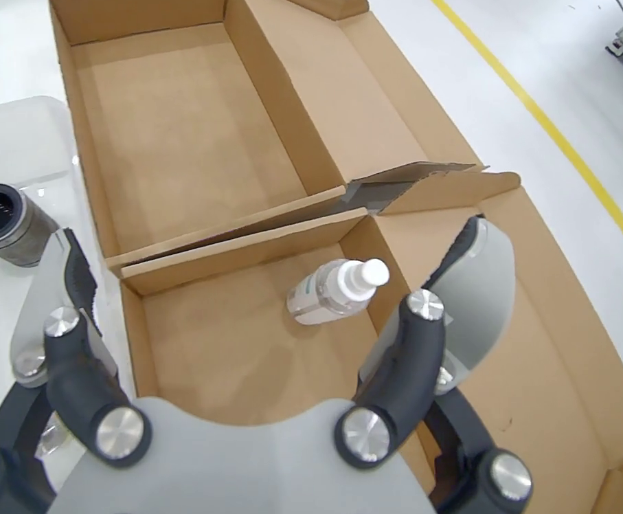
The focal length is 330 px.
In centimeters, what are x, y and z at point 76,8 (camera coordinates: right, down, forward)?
(-26.3, -27.8, 29.1)

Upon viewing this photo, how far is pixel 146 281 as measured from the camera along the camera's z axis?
0.25 metres

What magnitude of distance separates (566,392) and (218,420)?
0.36 metres

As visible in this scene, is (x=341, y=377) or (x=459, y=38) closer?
(x=341, y=377)

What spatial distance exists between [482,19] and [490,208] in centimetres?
198.0

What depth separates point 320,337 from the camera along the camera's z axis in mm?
324

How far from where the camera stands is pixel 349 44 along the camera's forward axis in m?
0.47

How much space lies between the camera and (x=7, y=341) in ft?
0.81

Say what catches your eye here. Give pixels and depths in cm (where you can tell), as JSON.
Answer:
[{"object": "clear tray", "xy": [15, 132]}, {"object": "white cap", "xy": [375, 273], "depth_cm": 19.9}, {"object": "large steel bearing sleeve", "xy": [1, 218]}]

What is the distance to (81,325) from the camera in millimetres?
77

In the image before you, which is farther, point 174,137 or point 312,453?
point 174,137

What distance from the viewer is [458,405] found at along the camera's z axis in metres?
0.09

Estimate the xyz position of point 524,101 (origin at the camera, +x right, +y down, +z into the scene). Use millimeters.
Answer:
(1032, -745, 1607)

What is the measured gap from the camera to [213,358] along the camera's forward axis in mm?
291

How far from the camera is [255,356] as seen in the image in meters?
0.30

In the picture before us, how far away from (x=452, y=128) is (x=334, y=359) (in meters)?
0.35

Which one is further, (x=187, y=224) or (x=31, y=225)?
(x=187, y=224)

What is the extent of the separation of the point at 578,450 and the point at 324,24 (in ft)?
1.94
